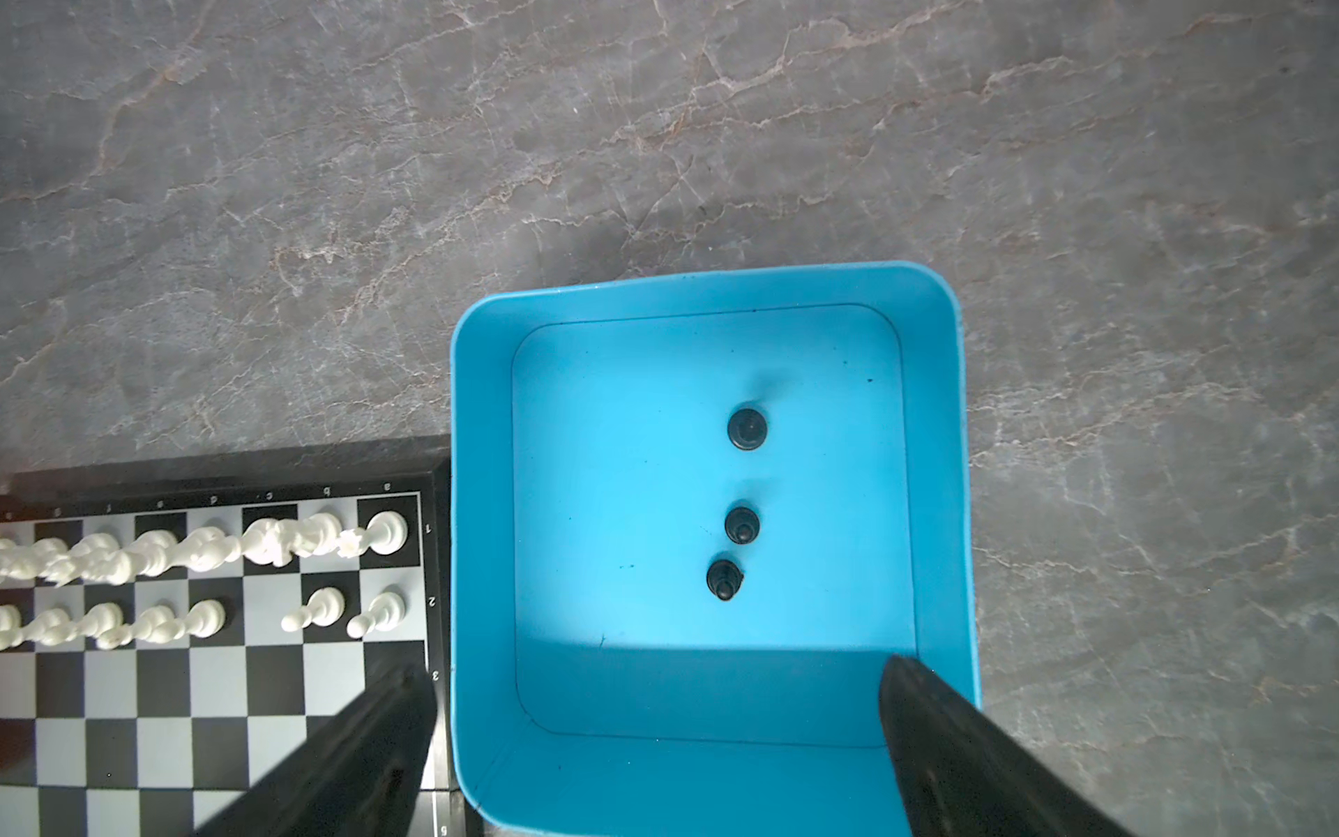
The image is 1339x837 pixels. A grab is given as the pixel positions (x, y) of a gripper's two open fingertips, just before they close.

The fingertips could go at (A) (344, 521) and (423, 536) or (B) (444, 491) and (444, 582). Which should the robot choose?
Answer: A

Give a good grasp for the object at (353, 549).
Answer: [[382, 578], [384, 490]]

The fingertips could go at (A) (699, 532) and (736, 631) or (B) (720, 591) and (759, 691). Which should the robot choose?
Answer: A

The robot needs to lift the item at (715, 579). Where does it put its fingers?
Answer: [[720, 548], [728, 610]]

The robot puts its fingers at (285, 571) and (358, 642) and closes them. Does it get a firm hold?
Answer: Yes

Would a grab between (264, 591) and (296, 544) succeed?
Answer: No

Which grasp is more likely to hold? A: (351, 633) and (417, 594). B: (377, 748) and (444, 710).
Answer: A

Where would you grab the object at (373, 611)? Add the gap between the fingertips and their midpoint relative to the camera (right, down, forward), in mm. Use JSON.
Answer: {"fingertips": [[381, 579], [390, 649]], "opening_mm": 30, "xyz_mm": [-122, 86, 214]}

